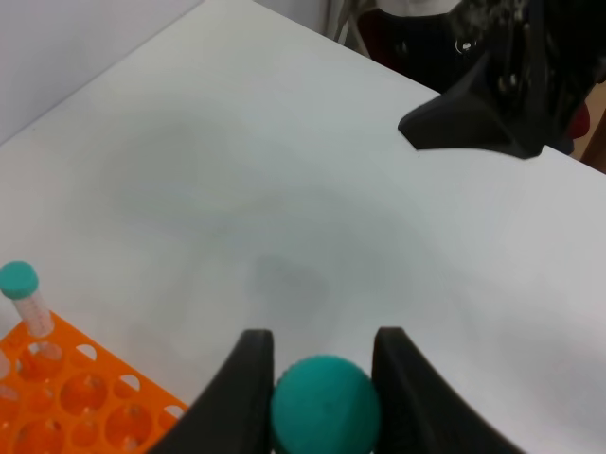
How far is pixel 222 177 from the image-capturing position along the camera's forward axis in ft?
1.717

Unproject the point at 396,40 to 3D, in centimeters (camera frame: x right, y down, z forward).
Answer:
(16.4, -35.5, 107.8)

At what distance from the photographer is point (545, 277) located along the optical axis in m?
0.503

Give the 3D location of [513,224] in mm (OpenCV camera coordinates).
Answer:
(190, -5, 537)

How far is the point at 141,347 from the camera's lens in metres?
0.412

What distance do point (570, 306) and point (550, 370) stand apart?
0.222 feet

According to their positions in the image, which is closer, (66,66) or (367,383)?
(367,383)

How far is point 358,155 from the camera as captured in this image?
1.853ft

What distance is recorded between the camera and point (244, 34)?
2.177ft

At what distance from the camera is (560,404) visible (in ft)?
1.414

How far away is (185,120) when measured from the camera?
22.11 inches

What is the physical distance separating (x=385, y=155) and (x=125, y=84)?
271 mm

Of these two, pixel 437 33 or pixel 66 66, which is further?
pixel 437 33

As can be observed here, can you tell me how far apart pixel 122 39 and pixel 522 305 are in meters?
0.455

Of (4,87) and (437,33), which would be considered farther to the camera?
(437,33)

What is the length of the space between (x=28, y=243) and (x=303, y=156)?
25.0cm

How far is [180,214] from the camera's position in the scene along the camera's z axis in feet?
1.610

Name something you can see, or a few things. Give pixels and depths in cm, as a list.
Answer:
- rack (71, 402): 37.2 cm
